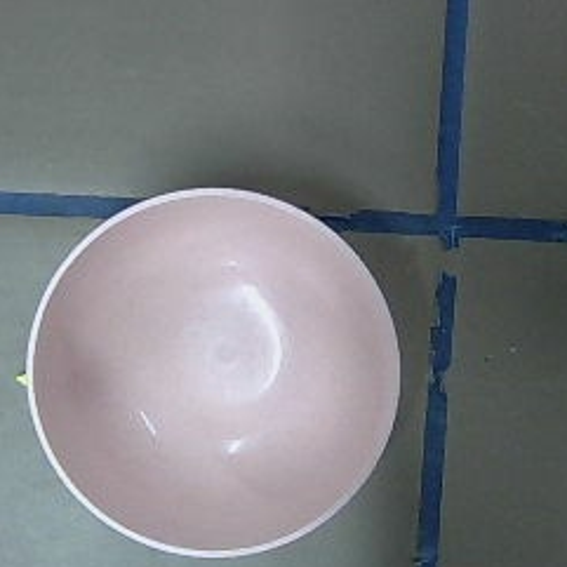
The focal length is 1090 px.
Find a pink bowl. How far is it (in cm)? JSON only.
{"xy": [215, 363], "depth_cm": 49.4}
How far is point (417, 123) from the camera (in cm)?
49.0
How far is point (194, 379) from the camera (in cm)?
49.4
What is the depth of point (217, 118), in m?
0.490
